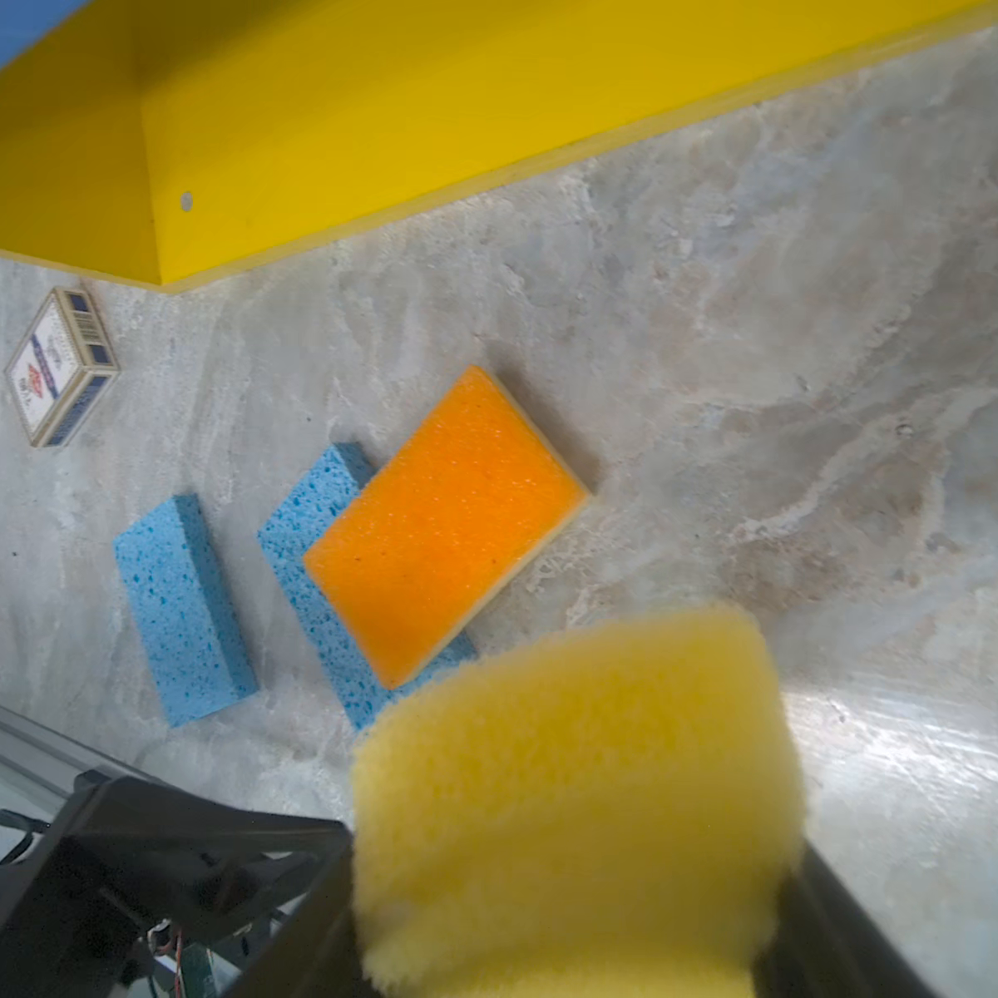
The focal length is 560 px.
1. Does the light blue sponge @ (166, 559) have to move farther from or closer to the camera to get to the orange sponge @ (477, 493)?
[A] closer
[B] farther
A
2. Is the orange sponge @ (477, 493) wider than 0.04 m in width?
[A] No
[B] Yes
B
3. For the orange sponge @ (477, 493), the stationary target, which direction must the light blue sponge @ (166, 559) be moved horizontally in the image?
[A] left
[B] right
B
